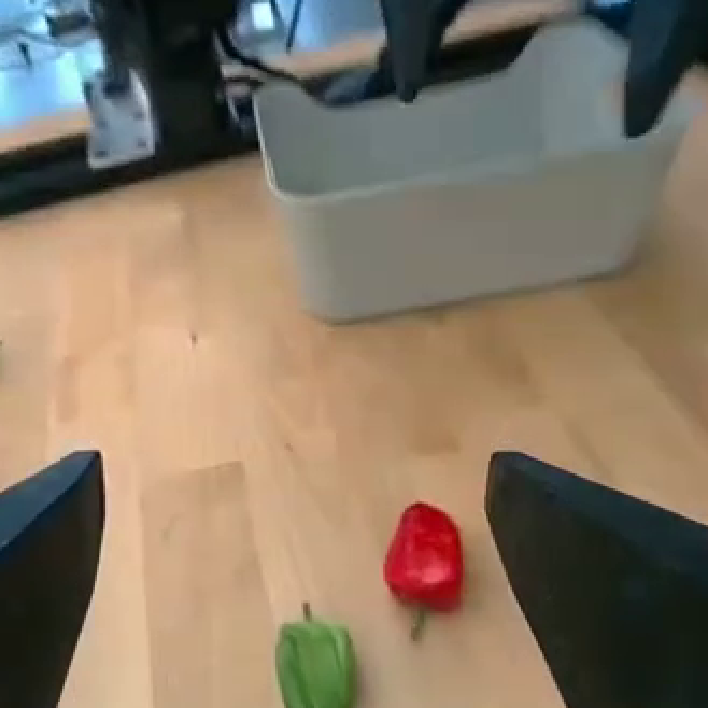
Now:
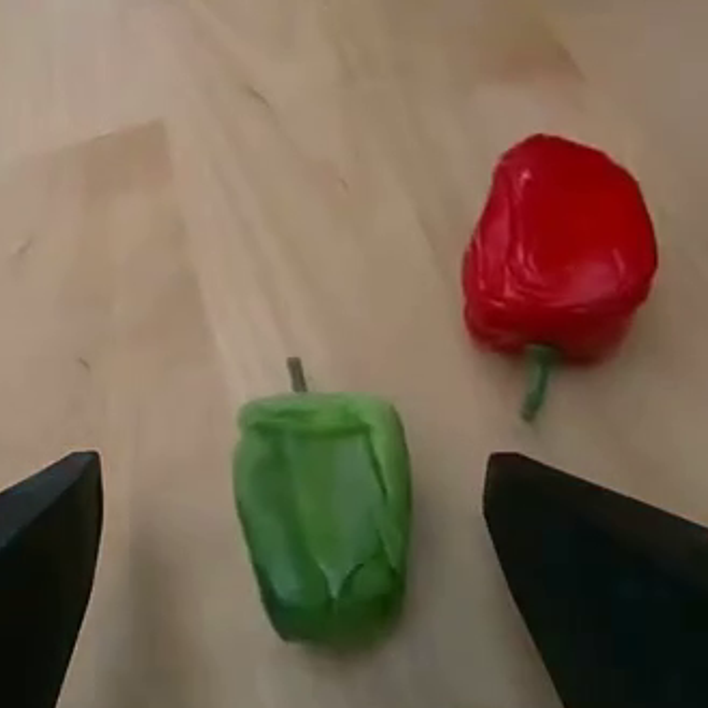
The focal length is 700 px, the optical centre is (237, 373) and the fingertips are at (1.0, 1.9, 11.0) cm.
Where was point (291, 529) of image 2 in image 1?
[300, 683]
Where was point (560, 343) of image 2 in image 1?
[428, 601]
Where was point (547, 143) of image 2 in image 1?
[422, 506]
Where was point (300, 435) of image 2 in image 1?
[305, 641]
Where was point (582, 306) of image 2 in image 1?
[432, 586]
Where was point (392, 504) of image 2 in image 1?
[344, 675]
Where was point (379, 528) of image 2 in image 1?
[338, 685]
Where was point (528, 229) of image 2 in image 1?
[411, 547]
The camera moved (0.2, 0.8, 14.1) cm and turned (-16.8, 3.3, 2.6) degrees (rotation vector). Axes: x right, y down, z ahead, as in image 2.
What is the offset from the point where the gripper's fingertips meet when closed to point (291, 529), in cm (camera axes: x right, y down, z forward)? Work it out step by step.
Same point in image 1: (300, 683)
Lens distortion: too large to triangulate
Depth ≈ 9.4 cm
Right of the camera = (x − centre x) × depth / focal length = (291 − 237) × 9.4 / 700 = 0.7 cm
Down from the camera = (y − centre y) × depth / focal length = (529 − 373) × 9.4 / 700 = 2.1 cm
Offset = (right, down, depth) − fingertips = (0.7, 2.1, 9.4) − (1.0, 1.9, 11.0) = (-0.3, 0.2, -1.6) cm
Is that point where the fingertips would close? yes
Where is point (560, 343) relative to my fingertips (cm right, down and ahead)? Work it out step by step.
Same point in image 1: (428, 601)
Lens distortion: small
Without the rotation = (428, 601) rotated by (16.8, -3.3, -2.6) degrees = (382, 379)
Parallax in x = 382 − 560 = -178 px
Pixels from centre = 382 − 237 = 145 px
Depth = (focal length × move right − pixels from centre × move ahead) / parallax = (700 × 0.2 − 145 × 14.1) / (-178) = (140 − 2044.5) / (-178) = -1904.5 / (-178) = 10.7 cm
Right of the camera = (x − centre x) × depth / focal length = (560 − 237) × 10.7 / 700 = 4.9 cm
Down from the camera = (y − centre y) × depth / focal length = (343 − 373) × 10.7 / 700 = -0.5 cm
Offset = (right, down, depth) − fingertips = (4.9, -0.5, 10.7) − (1.0, 1.9, 11.0) = (3.9, -2.4, -0.3) cm
Is that point where the fingertips would close? no
